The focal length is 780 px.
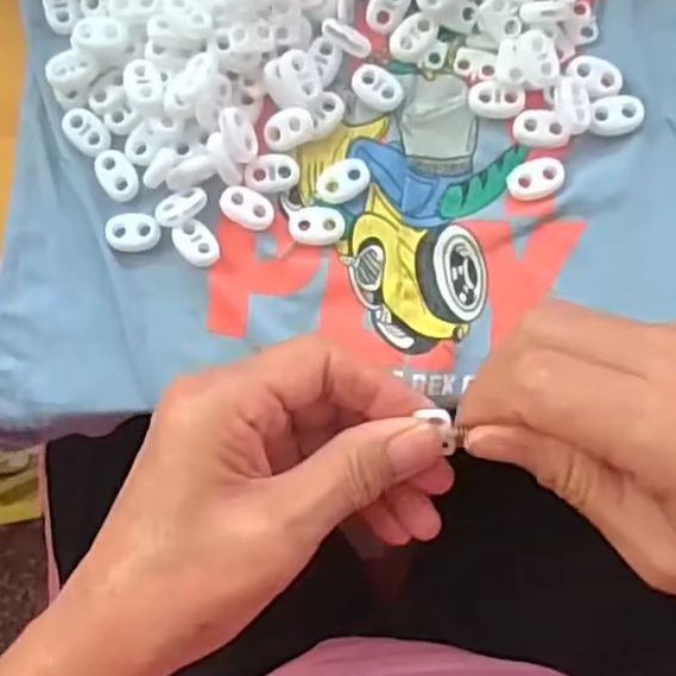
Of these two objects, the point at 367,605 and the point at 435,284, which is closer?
the point at 435,284

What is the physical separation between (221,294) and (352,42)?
11.6cm

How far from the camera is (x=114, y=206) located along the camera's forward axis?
0.321 m

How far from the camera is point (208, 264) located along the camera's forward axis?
31.8 cm

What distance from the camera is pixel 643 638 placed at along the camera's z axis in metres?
0.469

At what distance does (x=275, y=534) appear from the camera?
22.1 cm

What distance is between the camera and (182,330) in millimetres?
318

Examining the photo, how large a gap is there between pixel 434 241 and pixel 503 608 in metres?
0.276

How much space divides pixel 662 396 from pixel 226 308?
17.2cm

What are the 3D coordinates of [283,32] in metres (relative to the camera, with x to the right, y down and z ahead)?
(-0.023, -0.125, 0.317)

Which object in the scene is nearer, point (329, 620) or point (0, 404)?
point (0, 404)

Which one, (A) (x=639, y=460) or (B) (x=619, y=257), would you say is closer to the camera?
(A) (x=639, y=460)

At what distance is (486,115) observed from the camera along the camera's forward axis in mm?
326

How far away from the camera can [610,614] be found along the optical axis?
0.476 meters

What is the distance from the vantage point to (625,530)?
229 millimetres

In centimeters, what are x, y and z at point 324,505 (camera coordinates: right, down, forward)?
(-0.4, 5.0, 23.3)

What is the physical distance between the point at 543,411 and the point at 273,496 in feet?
0.260

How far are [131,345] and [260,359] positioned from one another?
10.1 centimetres

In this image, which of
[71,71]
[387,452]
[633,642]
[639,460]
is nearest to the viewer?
[639,460]

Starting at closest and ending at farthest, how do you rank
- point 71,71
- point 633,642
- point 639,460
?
1. point 639,460
2. point 71,71
3. point 633,642

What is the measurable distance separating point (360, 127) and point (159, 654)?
0.709ft

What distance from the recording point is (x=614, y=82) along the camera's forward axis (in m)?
0.325

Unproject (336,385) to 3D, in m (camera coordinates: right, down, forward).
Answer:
(-0.001, 0.015, 0.247)
